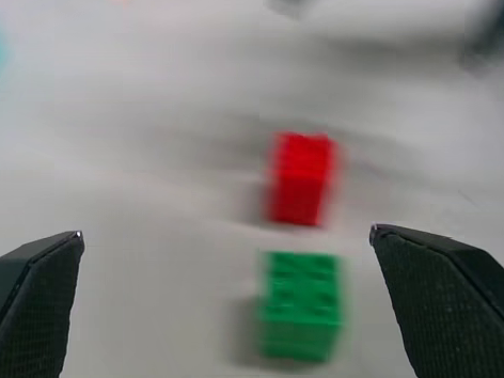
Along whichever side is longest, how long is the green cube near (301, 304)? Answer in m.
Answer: 0.045m
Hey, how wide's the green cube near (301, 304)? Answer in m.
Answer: 0.029m
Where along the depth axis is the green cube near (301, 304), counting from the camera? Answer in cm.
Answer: 15.4cm
